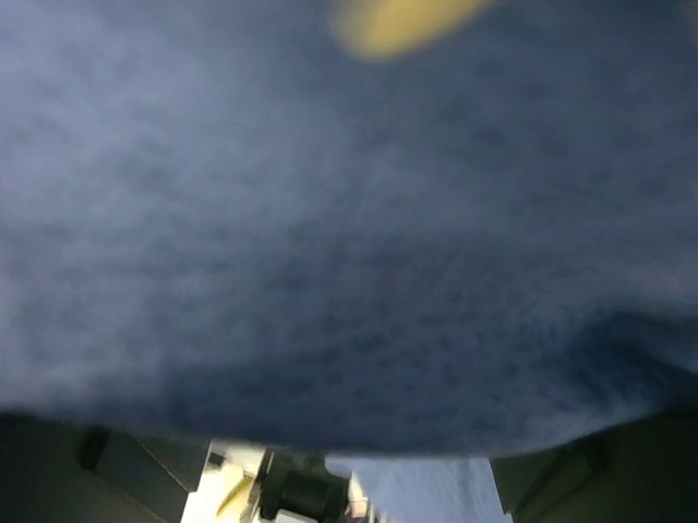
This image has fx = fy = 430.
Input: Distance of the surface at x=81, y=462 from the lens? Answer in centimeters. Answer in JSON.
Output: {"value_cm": 6.7}
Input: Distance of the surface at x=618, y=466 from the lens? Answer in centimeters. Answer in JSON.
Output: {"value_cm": 6.5}
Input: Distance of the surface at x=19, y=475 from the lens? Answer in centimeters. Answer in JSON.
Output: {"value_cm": 5.7}
